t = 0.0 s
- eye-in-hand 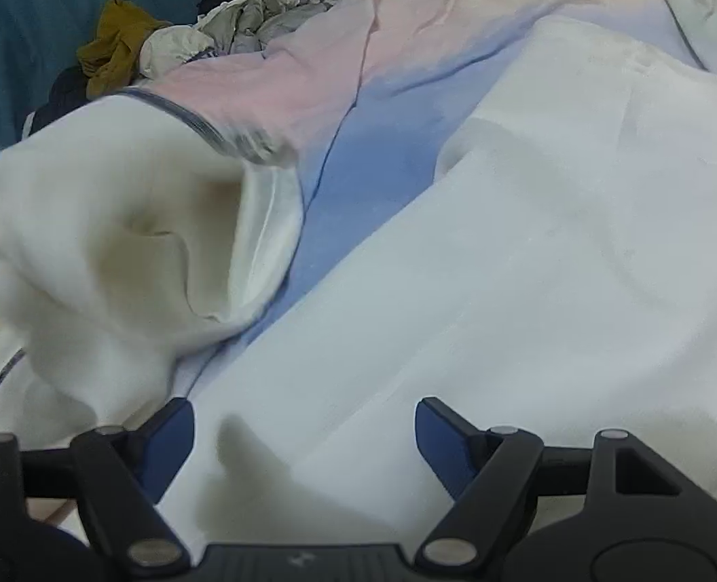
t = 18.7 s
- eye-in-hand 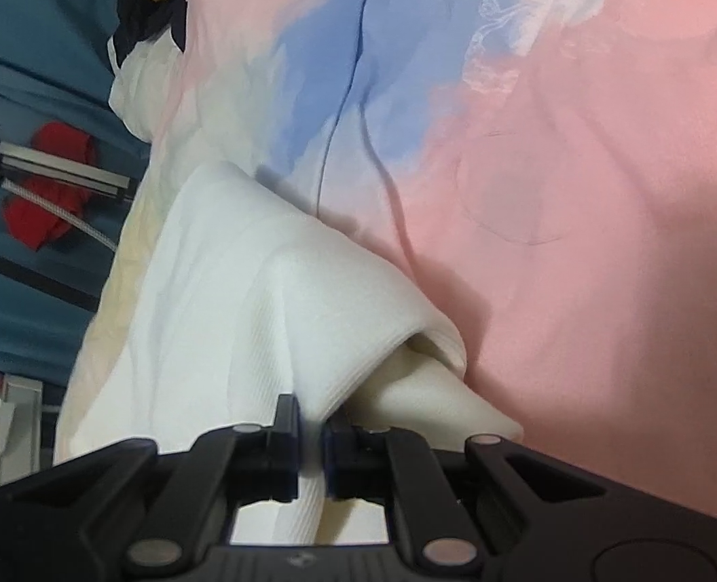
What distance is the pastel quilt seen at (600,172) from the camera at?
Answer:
roughly 15.0 centimetres
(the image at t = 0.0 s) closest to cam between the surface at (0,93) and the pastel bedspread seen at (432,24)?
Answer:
the pastel bedspread seen at (432,24)
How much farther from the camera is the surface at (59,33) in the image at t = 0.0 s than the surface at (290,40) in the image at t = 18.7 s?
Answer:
82.4 centimetres
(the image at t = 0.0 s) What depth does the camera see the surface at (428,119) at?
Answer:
roughly 34.1 centimetres
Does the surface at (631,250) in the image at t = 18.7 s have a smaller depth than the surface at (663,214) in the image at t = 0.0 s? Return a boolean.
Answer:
true
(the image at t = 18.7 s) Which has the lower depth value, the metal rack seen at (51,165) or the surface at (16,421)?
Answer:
the metal rack seen at (51,165)
